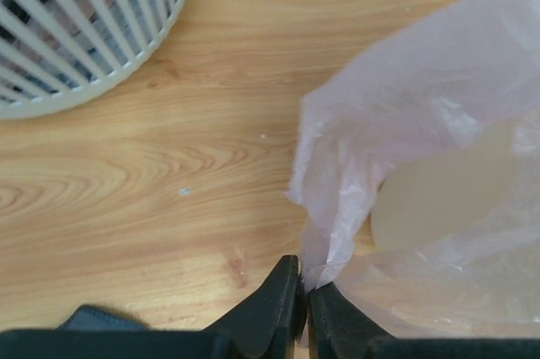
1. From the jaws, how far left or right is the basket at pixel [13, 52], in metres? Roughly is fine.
left 0.15 metres
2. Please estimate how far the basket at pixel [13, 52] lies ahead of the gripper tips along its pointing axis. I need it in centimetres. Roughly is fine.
about 11 centimetres
